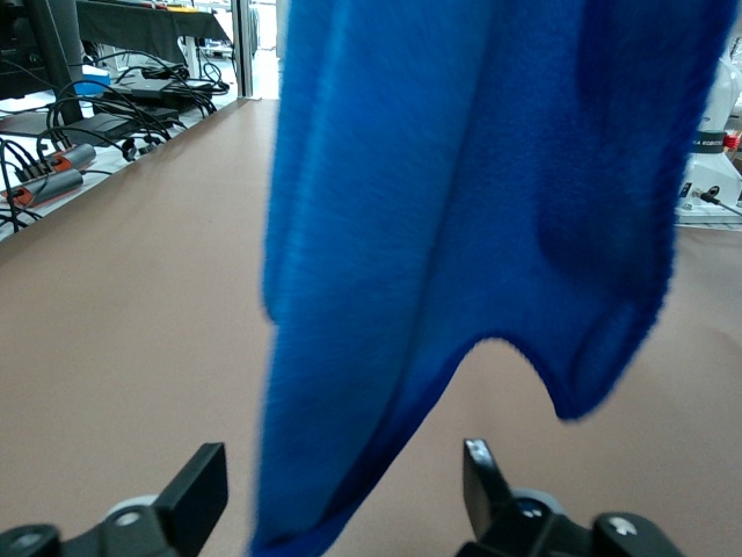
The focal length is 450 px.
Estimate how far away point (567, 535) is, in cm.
10.4
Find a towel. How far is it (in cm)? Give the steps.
Pixel: (464, 221)
Edge pixels: (263, 268), (667, 286)
Size in pixels = sqrt((667 - 263)^2 + (286 - 268)^2) = 404 px
Physical size ≈ 11.5 cm
Distance from the camera = focal length * physical size / size in pixels = 450 * 11.5 / 404 = 12.8 cm
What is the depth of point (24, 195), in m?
0.617
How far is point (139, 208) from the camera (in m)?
0.667
